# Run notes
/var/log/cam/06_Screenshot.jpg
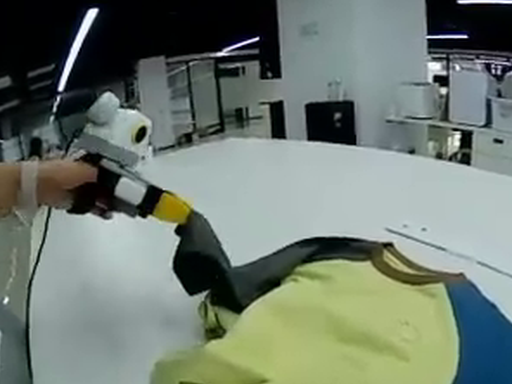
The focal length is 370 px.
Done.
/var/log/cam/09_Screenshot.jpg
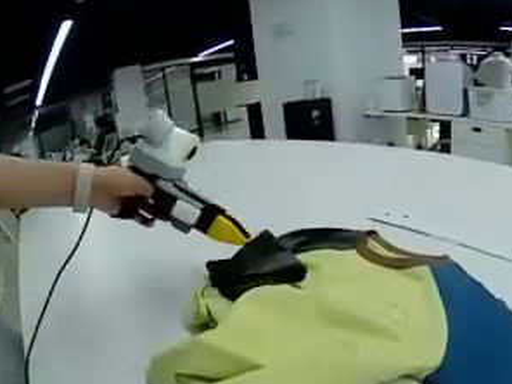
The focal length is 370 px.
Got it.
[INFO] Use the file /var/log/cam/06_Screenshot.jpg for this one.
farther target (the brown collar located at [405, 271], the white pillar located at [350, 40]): the white pillar
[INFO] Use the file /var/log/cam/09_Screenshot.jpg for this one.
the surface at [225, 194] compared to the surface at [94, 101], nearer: the surface at [225, 194]
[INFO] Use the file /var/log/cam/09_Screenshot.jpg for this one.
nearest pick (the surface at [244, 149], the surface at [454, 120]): the surface at [244, 149]
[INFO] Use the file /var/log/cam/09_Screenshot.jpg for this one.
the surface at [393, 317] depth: 32.9 cm
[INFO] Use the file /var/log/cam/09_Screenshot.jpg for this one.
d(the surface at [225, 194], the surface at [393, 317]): 63.9 cm
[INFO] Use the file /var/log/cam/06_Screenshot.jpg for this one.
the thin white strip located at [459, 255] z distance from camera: 47.3 cm
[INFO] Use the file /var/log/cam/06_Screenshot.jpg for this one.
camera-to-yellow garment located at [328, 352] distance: 31.0 cm
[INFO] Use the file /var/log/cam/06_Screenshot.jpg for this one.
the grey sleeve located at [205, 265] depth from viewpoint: 37.0 cm
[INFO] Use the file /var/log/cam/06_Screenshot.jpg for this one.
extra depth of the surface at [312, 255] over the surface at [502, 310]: 17.4 cm
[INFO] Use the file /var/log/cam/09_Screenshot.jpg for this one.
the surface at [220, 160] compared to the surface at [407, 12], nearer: the surface at [220, 160]
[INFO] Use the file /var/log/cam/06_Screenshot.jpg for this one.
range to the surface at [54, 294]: 54.4 cm
